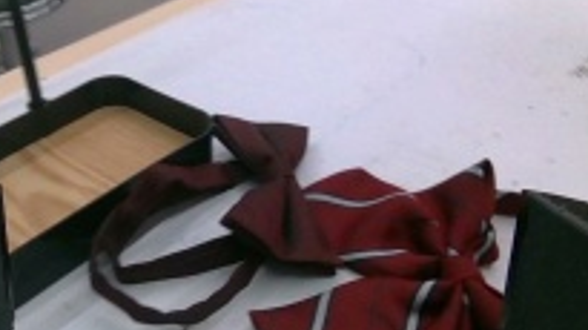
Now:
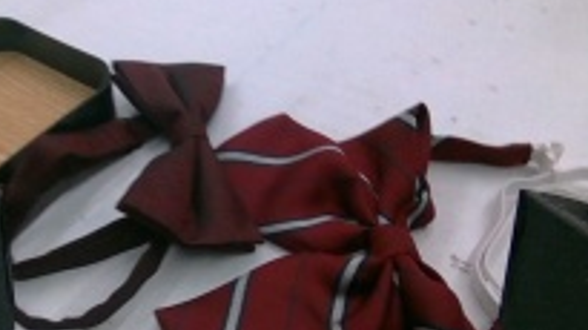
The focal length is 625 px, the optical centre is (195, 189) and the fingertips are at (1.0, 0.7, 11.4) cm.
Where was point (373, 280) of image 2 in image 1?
[445, 299]
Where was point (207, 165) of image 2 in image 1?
[296, 199]
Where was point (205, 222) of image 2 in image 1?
[294, 243]
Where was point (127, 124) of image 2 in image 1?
[223, 167]
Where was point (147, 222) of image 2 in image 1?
[247, 237]
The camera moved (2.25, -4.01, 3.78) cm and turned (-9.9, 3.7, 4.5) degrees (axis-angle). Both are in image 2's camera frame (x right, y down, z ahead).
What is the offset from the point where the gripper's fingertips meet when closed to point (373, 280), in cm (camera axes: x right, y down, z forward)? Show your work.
Match in image 1: (445, 299)
Lens distortion: small
Without the rotation = (445, 299) rotated by (9.9, -3.7, -4.5) degrees = (400, 171)
Shift in y = 171 - 280 = -109 px
Pixels from centre = 171 - 189 = -18 px
Depth = (focal length × move down - pixels from centre × move ahead) / shift = (625 × (-4.01) - (-18) × 3.78) / (-109) = (-2506.25 - (-68.04)) / (-109) = -2438.21 / (-109) = 22.4 cm
Right of the camera = (x - centre x) × depth / focal length = (373 - 195) × 22.4 / 625 = 6.4 cm
Down from the camera = (y - centre y) × depth / focal length = (280 - 189) × 22.4 / 625 = 3.3 cm
Offset = (right, down, depth) - fingertips = (6.4, 3.3, 22.4) - (1.0, 0.7, 11.4) = (5.4, 2.6, 11.0) cm
Between the fingers? no
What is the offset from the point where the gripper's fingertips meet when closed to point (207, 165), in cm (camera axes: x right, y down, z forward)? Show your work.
Match in image 1: (296, 199)
Lens distortion: small
Without the rotation = (296, 199) rotated by (9.9, -3.7, -4.5) degrees = (252, 84)
Shift in y = 84 - 165 = -81 px
Pixels from centre = 84 - 189 = -105 px
Depth = (focal length × move down - pixels from centre × move ahead) / shift = (625 × (-4.01) - (-105) × 3.78) / (-81) = (-2506.25 - (-396.9)) / (-81) = -2109.35 / (-81) = 26.0 cm
Right of the camera = (x - centre x) × depth / focal length = (207 - 195) × 26.0 / 625 = 0.5 cm
Down from the camera = (y - centre y) × depth / focal length = (165 - 189) × 26.0 / 625 = -1.0 cm
Offset = (right, down, depth) - fingertips = (0.5, -1.0, 26.0) - (1.0, 0.7, 11.4) = (-0.5, -1.7, 14.6) cm
Between the fingers? no
